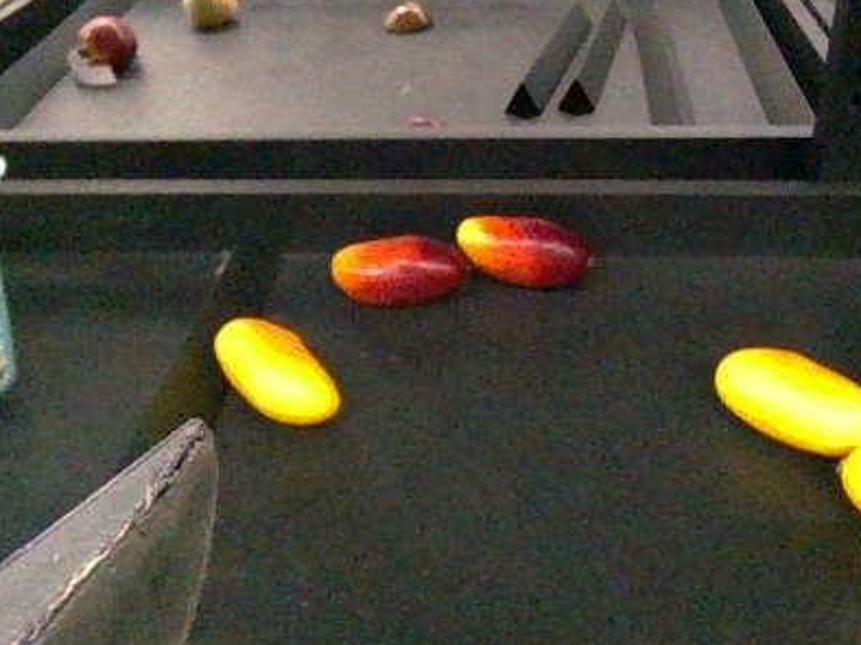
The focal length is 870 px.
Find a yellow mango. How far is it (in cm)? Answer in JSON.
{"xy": [803, 405], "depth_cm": 60.5}
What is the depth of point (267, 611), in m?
0.54
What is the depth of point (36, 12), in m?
1.37
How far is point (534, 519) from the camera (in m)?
0.59
